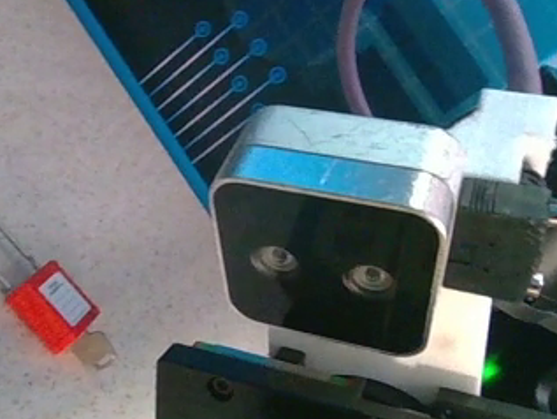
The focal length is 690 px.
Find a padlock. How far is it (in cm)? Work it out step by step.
Pixel: (50, 305)
Edge pixels: (8, 306), (55, 263)
Size in pixels = sqrt((55 - 8)^2 + (306 - 263)^2) = 64 px
Actual size: about 3.8 cm
Distance from the camera = focal length * actual size / size in pixels = 690 * 3.8 / 64 = 41.0 cm
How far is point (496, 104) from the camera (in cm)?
13.5
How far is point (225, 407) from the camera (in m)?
0.162
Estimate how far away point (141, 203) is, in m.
0.606
